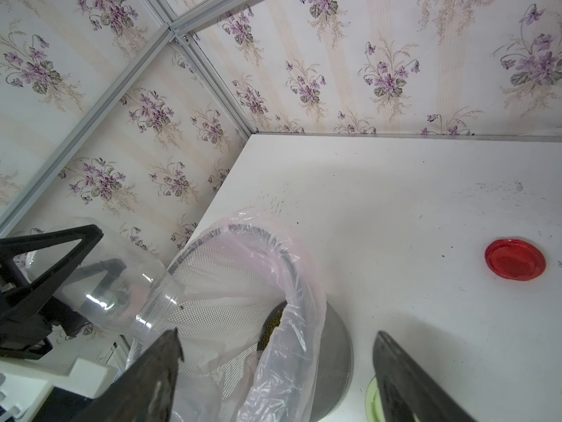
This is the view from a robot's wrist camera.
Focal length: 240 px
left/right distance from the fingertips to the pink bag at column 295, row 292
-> right by 0.7 in
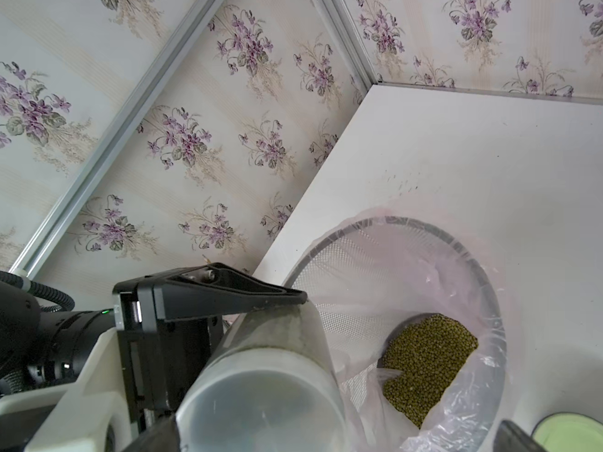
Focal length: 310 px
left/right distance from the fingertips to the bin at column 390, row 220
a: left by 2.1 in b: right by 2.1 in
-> b
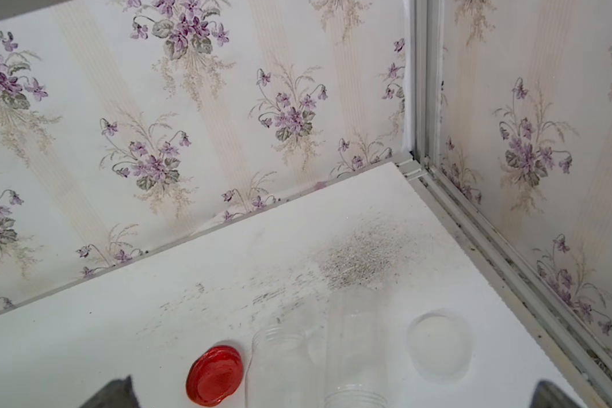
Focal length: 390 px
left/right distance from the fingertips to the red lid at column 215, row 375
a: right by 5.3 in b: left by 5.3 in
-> b
